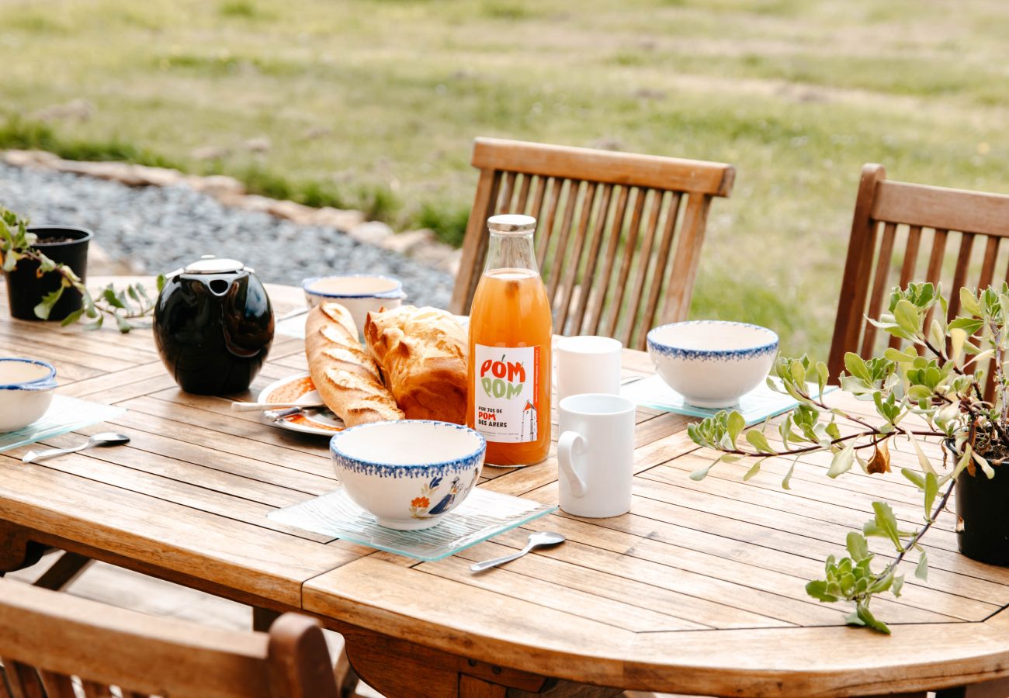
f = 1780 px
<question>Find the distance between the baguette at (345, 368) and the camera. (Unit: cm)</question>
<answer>198.5 centimetres from the camera.</answer>
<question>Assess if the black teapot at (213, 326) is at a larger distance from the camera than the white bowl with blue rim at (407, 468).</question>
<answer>Yes</answer>
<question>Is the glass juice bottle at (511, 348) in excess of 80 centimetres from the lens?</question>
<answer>Yes</answer>
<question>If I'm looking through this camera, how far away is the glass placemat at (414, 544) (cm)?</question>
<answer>It's roughly 165.7 centimetres from the lens.</answer>
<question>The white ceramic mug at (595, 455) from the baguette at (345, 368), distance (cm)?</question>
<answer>It comes to 38.8 centimetres.</answer>
